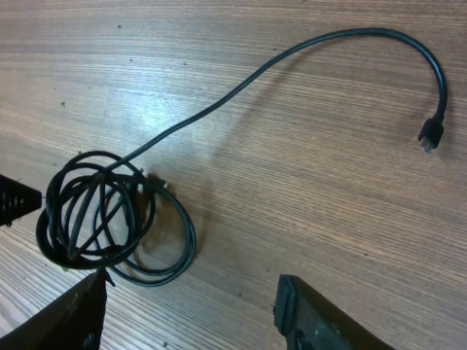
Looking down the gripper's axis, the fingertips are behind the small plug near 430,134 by 16.9 centimetres.
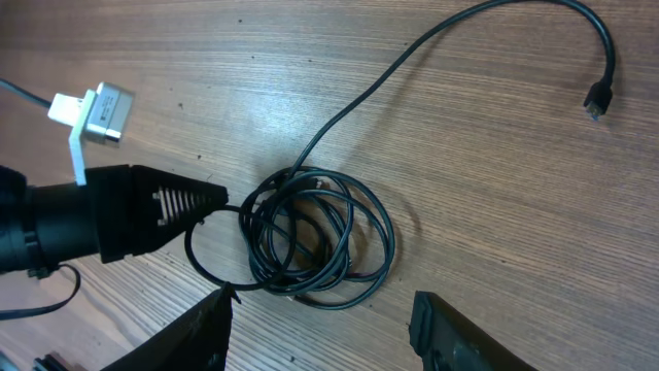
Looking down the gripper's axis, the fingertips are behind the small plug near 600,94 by 18.2 centimetres.
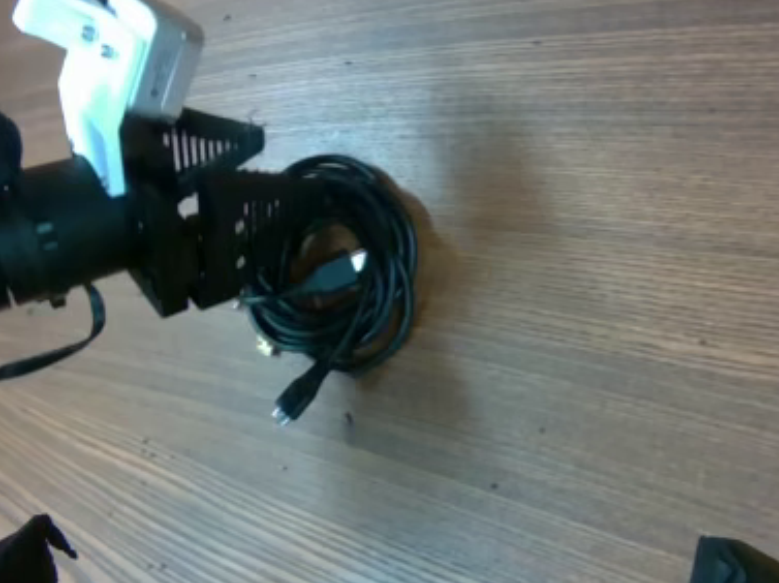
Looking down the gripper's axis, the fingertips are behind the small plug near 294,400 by 25.1 centimetres.
